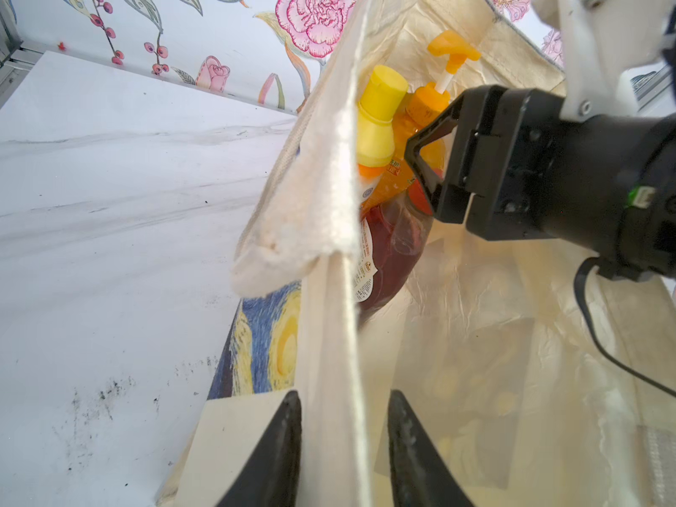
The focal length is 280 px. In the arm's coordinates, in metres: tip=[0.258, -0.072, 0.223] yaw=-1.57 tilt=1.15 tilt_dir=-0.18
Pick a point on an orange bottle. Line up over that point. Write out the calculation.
Orange bottle: pixel (430, 101)
Going straight down, the gripper lands at: (258, 451)
Error right in the picture ≈ 0.069 m
Error up in the picture ≈ 0.211 m
Picture right, in the arm's axes = (cos(yaw), sin(yaw)) = (cos(-1.57), sin(-1.57)) = (0.001, -1.000)
Picture up, in the arm's axes = (-sin(yaw), cos(yaw)) = (1.000, 0.001)
Move = error right · picture right + error up · picture up = 0.069 · (0.001, -1.000) + 0.211 · (1.000, 0.001) = (0.211, -0.069) m
Goal = tip + move = (0.258, -0.072) + (0.211, -0.069) = (0.469, -0.141) m
Length of the move = √(0.211² + (-0.069)²) = 0.222 m
Already lined up (within 0.02 m)? 0.222 ≥ 0.02, so no
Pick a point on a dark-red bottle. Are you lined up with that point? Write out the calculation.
Dark-red bottle: pixel (396, 226)
Going straight down, the gripper lands at: (258, 451)
Error right in the picture ≈ 0.064 m
Error up in the picture ≈ 0.136 m
Picture right, in the arm's axes = (cos(yaw), sin(yaw)) = (cos(-1.57), sin(-1.57)) = (0.001, -1.000)
Picture up, in the arm's axes = (-sin(yaw), cos(yaw)) = (1.000, 0.001)
Move = error right · picture right + error up · picture up = 0.064 · (0.001, -1.000) + 0.136 · (1.000, 0.001) = (0.136, -0.064) m
Goal = tip + move = (0.258, -0.072) + (0.136, -0.064) = (0.394, -0.136) m
Length of the move = √(0.136² + (-0.064)²) = 0.150 m
Lined up (within 0.02 m)? 0.150 ≥ 0.02, so no
